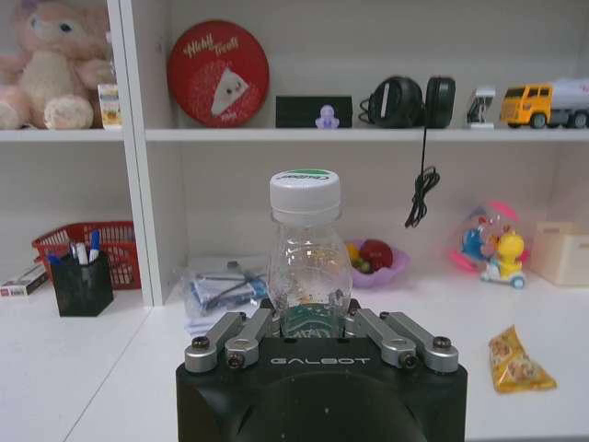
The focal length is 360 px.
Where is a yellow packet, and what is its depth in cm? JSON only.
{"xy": [517, 362], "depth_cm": 49.6}
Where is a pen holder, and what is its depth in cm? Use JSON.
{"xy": [81, 279], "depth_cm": 66.0}
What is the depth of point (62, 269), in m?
0.654
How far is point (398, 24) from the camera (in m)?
0.814
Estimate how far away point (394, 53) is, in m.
0.831
